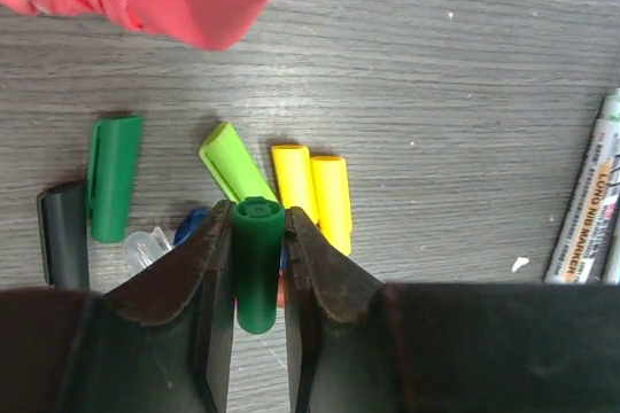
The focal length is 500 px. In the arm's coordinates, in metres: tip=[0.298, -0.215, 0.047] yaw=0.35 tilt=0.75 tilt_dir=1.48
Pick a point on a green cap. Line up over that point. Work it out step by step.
Green cap: pixel (224, 154)
Going straight down, the gripper lands at: (233, 195)
Gap right in the picture ≈ -0.004 m
Gap up in the picture ≈ 0.015 m
Picture right, in the arm's axes = (cos(yaw), sin(yaw)) = (cos(0.35), sin(0.35)) = (0.939, 0.343)
Picture up, in the arm's axes = (-sin(yaw), cos(yaw)) = (-0.343, 0.939)
Move = gap right × picture right + gap up × picture up = -0.004 × (0.939, 0.343) + 0.015 × (-0.343, 0.939) = (-0.009, 0.013) m
New position = tip + move = (0.298, -0.215) + (-0.009, 0.013) = (0.289, -0.202) m
Length of the move = √((-0.009)² + 0.013²) = 0.016 m
Lined up before moving (within 0.02 m)? 0.016 < 0.02, so yes
